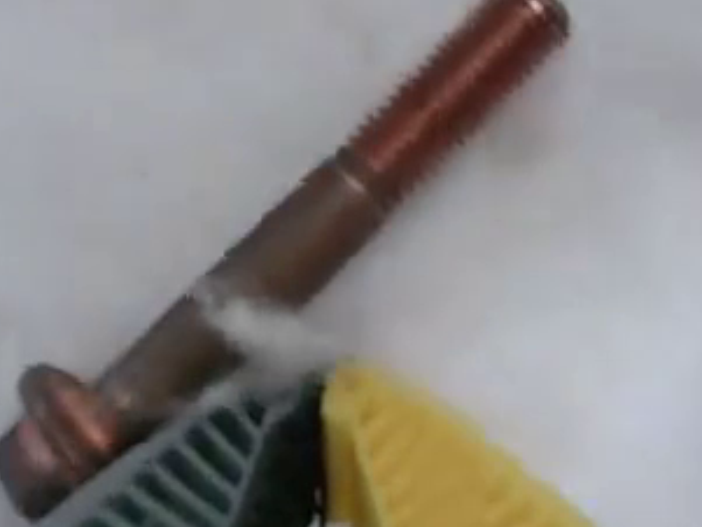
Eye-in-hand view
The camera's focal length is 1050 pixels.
| proximity winner the point at (162, 474) vs the point at (406, 94) | point at (162, 474) |
| closer to camera (the point at (462, 481) vs the point at (222, 225)) | point at (462, 481) |
| the copper-coloured threaded metal bolt at (292, 253) camera range (metres) | 0.13 |
| the point at (570, 411) distance from lens (metres) | 0.13 |
| the point at (199, 250) camera depth (metres) | 0.13 |
| camera depth of the point at (192, 40) (metres) | 0.13 |
